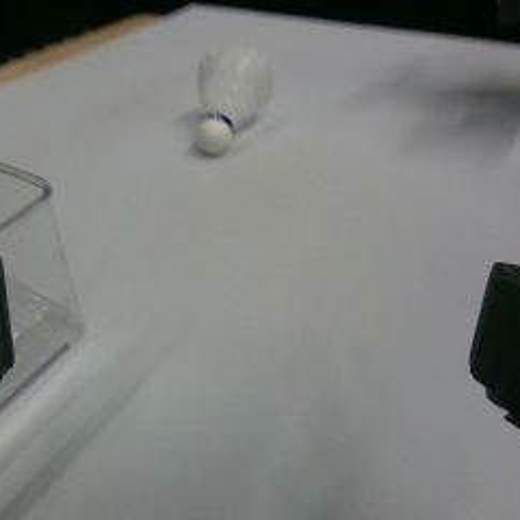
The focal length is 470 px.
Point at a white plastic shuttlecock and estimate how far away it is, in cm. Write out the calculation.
Location: (237, 74)
Endpoints: (234, 133), (237, 49)
Span in the image = √((237 - 234)² + (133 - 49)²) = 84 px
Real span ≈ 6.4 cm
Depth = focal length · real span / span in the image = 470 · 6.4 / 84 = 35.8 cm
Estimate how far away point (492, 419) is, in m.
0.183
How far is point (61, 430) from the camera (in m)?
0.184
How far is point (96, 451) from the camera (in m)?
0.177
